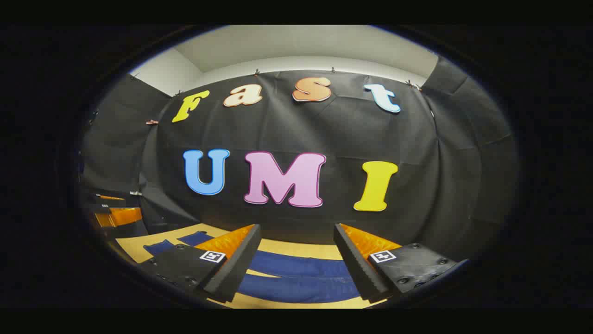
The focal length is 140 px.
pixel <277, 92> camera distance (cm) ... 52.1
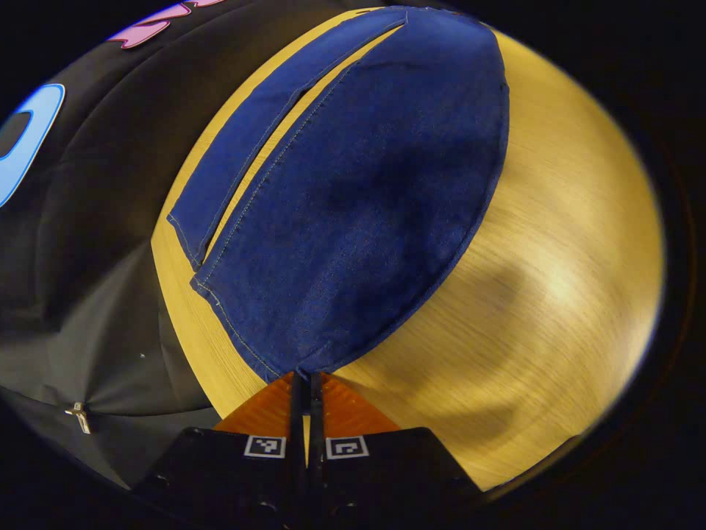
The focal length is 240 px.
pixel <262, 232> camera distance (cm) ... 19.6
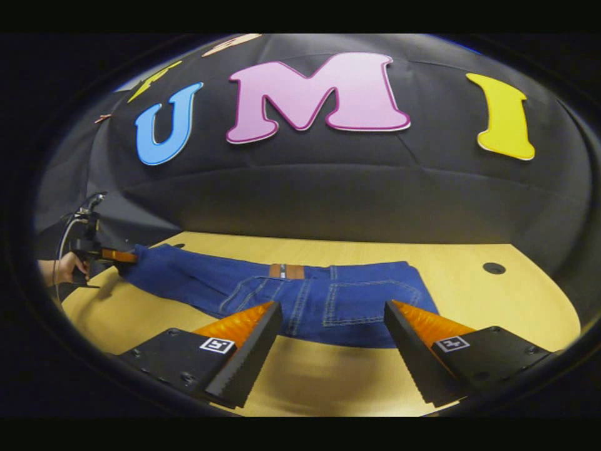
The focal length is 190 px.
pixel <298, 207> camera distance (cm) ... 41.3
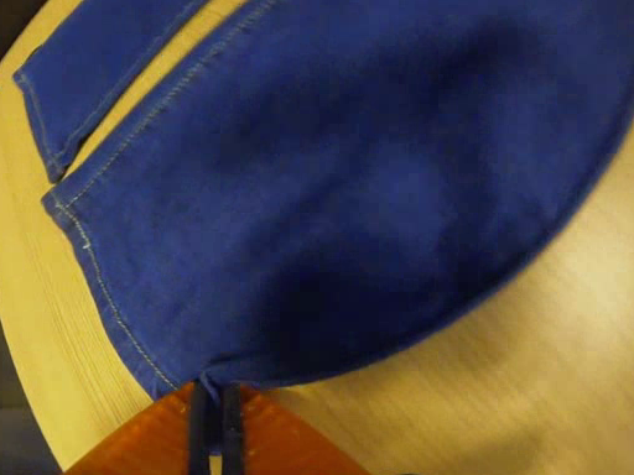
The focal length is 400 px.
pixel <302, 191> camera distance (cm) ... 15.3
